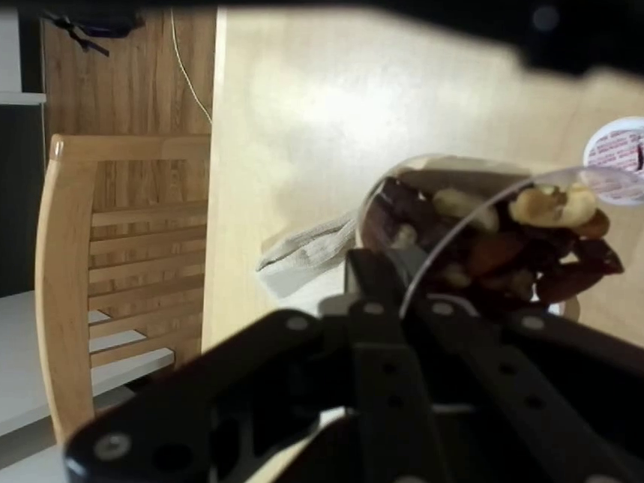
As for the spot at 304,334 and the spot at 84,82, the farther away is the spot at 84,82.
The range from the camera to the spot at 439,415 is 10 centimeters.
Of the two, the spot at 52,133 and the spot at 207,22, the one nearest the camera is the spot at 207,22.
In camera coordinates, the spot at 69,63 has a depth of 226 centimeters.
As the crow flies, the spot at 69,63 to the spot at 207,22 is 86 centimeters.
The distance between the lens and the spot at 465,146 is 47 centimeters.
